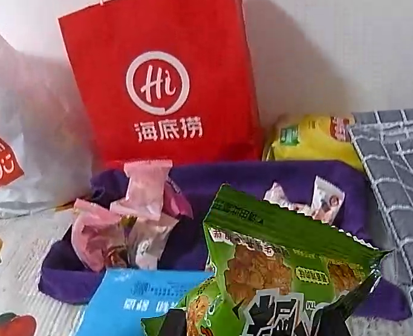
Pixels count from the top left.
the depth at the green packet at x=271, y=334?
Answer:
3.4 inches
What's the depth of point x=16, y=325 in this frame?
Answer:
13.9 inches
Camera-to-point x=29, y=187 range?
Answer:
20.5 inches
What's the difference between how far point x=409, y=193 is and how far point x=164, y=299 is from the camera?
Answer:
3.1 inches
camera to point x=326, y=156 distance pls
Answer:
18.4 inches
between point x=292, y=276 and point x=98, y=169 which is further from camera
Answer:
Point x=98, y=169
